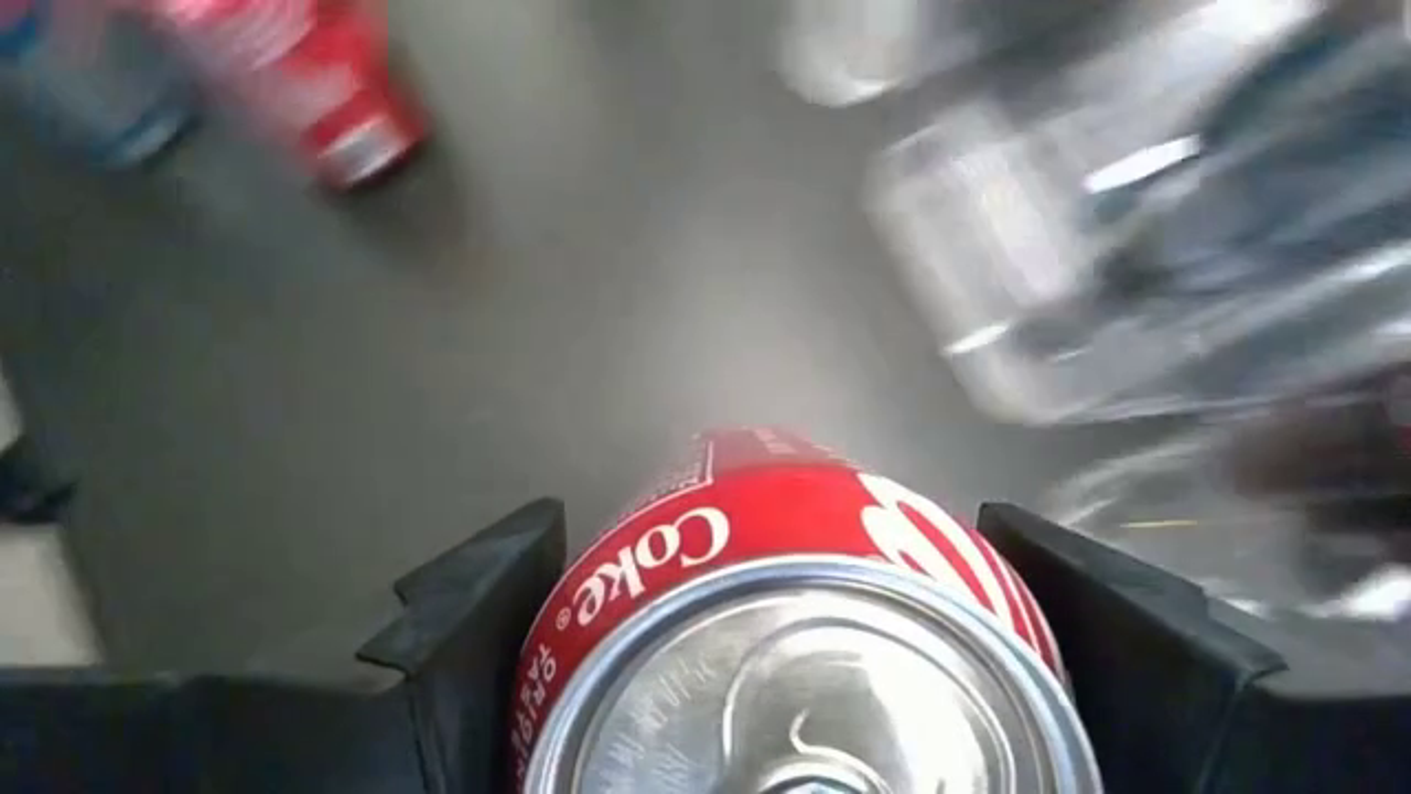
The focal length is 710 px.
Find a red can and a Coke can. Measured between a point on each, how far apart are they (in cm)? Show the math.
Red can: pixel (766, 499), depth ≈ 7.4 cm
Coke can: pixel (790, 640), depth ≈ 6.6 cm
Gap across the image ≈ 1.2 cm
Depth gap = 7.4 - 6.6 = 0.8 cm
Distance = √(gap across the image² + depth gap²) = √(1.2² + 0.8²) = 1.4 cm
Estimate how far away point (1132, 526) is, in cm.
29.4
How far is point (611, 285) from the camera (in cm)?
31.3
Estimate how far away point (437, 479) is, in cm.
29.4
